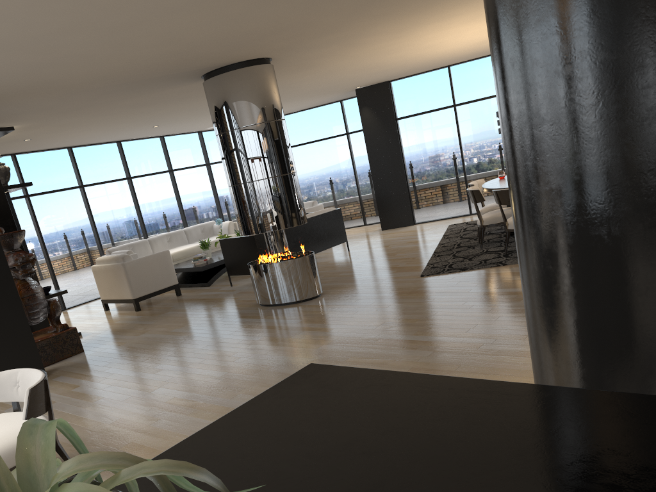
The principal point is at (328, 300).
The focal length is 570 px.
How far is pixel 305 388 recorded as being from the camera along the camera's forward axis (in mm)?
1176

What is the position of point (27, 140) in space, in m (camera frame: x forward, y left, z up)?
(8.32, 4.41, 2.35)

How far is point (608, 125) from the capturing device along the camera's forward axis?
165cm

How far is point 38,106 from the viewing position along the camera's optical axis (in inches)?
241

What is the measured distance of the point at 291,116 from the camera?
494 inches

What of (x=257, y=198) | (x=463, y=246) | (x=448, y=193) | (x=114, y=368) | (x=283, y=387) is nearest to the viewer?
(x=283, y=387)

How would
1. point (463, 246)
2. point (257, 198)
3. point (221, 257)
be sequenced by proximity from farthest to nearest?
point (221, 257) > point (463, 246) > point (257, 198)

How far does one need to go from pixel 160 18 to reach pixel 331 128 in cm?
858

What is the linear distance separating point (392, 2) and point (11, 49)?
3082mm

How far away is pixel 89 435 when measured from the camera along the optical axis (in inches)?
160

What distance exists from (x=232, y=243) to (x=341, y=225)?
202 centimetres

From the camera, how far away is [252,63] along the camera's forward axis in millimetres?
6091

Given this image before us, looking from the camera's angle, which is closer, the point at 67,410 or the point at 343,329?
the point at 67,410

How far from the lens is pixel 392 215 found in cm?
1118

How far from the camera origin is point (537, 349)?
2.02 metres

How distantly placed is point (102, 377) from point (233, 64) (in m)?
3.54

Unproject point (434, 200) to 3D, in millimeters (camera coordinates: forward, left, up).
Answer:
(10964, -2055, 1926)

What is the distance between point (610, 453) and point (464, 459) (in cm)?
19

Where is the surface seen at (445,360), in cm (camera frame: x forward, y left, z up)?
(402, -84, -43)

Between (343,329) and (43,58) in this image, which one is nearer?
(43,58)

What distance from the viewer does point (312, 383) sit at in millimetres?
1195

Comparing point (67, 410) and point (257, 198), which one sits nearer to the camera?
point (67, 410)

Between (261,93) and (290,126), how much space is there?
6677 millimetres
